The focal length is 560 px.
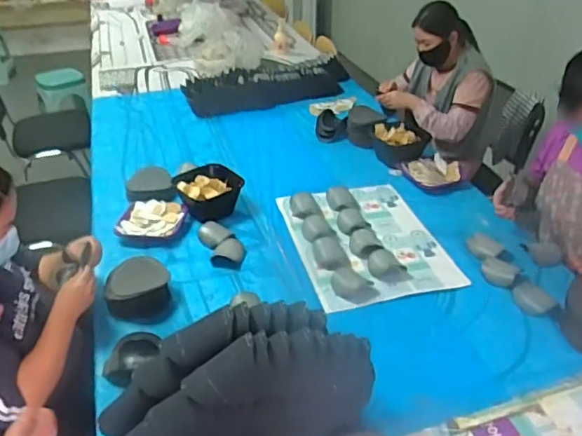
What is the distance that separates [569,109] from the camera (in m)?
1.584

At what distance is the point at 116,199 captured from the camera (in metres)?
1.914

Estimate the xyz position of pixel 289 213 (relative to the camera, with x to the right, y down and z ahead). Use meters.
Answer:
(-0.006, -0.015, 1.796)

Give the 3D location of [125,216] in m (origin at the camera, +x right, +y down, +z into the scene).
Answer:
(-0.503, -0.005, 1.701)

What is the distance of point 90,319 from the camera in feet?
4.461

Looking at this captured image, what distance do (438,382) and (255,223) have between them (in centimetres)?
73.5

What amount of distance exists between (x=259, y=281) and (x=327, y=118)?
3.391ft

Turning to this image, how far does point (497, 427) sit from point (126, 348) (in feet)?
2.659

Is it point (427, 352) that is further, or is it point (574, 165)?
point (574, 165)

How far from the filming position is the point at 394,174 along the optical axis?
2014mm

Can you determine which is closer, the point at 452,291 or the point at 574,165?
the point at 452,291

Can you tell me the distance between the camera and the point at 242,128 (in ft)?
7.836

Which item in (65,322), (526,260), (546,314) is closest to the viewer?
(65,322)

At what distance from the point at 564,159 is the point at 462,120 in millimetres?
794

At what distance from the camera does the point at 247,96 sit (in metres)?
2.578

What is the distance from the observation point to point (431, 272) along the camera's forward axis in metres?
1.539

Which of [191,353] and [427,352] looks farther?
[427,352]

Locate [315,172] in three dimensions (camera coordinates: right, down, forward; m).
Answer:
(0.091, -0.169, 2.057)

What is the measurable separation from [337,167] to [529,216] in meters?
0.684

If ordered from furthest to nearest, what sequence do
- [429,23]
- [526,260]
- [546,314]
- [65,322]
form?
[429,23] → [526,260] → [546,314] → [65,322]

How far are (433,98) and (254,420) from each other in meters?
1.977

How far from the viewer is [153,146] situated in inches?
88.71

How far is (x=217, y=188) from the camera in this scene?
5.710 ft
